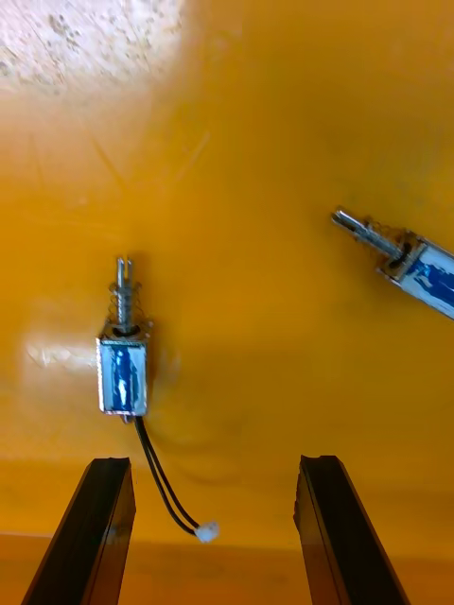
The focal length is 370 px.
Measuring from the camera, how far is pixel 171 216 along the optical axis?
110mm

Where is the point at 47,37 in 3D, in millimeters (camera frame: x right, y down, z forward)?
(-42, -63, 90)

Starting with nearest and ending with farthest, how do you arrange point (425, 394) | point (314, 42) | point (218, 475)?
point (314, 42) < point (425, 394) < point (218, 475)

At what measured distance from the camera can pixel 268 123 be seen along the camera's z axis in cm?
9.9

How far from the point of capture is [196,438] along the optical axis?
15.2 centimetres

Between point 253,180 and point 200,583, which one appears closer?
point 253,180

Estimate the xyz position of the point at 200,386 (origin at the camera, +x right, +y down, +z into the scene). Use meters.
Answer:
(-0.007, 0.035, 0.139)

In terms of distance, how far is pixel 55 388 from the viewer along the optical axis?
13.9 cm

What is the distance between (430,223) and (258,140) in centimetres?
5.8

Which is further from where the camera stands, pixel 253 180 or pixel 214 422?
pixel 214 422

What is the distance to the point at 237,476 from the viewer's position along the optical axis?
16.2cm

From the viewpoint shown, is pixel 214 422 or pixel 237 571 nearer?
pixel 214 422

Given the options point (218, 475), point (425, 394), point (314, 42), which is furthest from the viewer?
point (218, 475)

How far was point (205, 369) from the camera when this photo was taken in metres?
0.136

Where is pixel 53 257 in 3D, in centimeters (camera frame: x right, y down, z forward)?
(-5.1, -1.1, 11.6)

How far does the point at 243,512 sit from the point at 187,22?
0.190 m

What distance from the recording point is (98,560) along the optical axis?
2.87 inches

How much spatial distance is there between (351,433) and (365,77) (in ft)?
0.417

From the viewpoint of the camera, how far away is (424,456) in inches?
6.21

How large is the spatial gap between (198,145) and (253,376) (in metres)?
0.082

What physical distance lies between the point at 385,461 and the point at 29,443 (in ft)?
0.494

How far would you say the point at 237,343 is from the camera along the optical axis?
13.1cm

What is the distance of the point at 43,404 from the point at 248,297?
0.090 m
